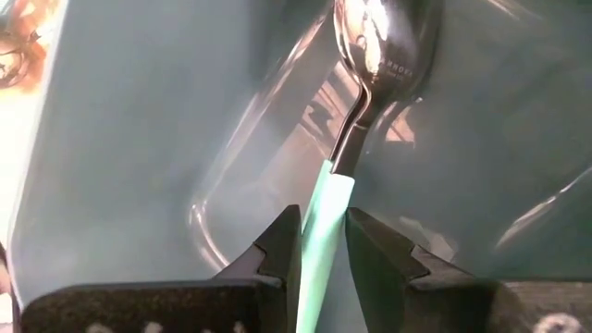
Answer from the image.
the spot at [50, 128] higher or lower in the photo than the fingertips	higher
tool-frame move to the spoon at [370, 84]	right by 0.01 meters, up by 0.05 meters, forward by 0.01 meters
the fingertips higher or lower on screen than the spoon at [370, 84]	lower
